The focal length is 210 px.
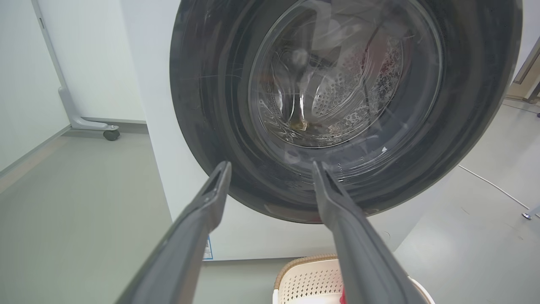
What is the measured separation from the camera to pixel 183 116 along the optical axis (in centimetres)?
29.2

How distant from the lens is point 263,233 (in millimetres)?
495

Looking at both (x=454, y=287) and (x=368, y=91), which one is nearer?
(x=368, y=91)

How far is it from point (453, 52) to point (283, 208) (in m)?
0.358

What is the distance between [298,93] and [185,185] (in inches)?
10.58

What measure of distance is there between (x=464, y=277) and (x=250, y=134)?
2.867 ft

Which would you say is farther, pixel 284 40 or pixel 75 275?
pixel 75 275

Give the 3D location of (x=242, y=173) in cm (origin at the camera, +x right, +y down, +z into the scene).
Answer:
(-5.1, 2.0, 35.7)

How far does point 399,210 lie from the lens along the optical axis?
47.5 cm

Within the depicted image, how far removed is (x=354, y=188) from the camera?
0.402 meters

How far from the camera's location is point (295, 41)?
0.275m

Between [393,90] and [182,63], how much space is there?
12.99 inches

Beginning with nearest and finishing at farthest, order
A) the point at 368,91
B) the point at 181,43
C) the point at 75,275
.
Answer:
the point at 181,43, the point at 368,91, the point at 75,275

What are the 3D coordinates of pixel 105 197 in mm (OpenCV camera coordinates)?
(-599, 127, 714)

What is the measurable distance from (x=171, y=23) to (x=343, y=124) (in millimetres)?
307

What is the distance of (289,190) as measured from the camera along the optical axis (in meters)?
0.387

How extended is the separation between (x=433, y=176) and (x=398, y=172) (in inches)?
2.64

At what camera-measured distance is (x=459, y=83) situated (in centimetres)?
29.6

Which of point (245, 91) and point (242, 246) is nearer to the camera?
point (245, 91)

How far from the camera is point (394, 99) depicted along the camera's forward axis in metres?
0.349

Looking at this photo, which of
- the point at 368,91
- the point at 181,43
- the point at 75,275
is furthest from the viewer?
the point at 75,275

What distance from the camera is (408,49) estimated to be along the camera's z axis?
0.955 ft

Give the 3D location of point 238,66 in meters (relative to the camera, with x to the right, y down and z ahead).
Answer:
(-0.044, -0.127, 0.269)
